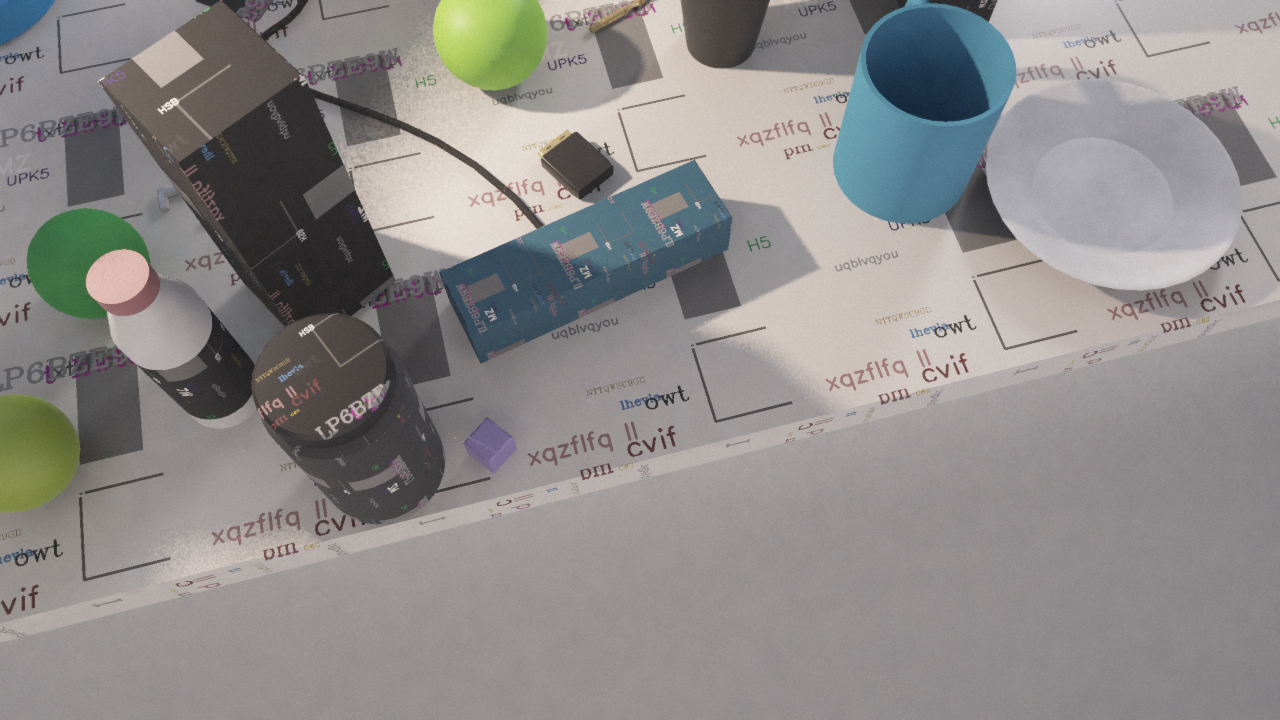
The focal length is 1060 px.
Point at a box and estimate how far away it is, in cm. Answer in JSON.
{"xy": [587, 260], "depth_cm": 63.7}
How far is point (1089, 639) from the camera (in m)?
1.178
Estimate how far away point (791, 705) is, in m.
1.151
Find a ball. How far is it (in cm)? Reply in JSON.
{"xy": [74, 255], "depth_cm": 61.3}
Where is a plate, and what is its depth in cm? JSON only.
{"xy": [1114, 184], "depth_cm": 69.9}
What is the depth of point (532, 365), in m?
0.652
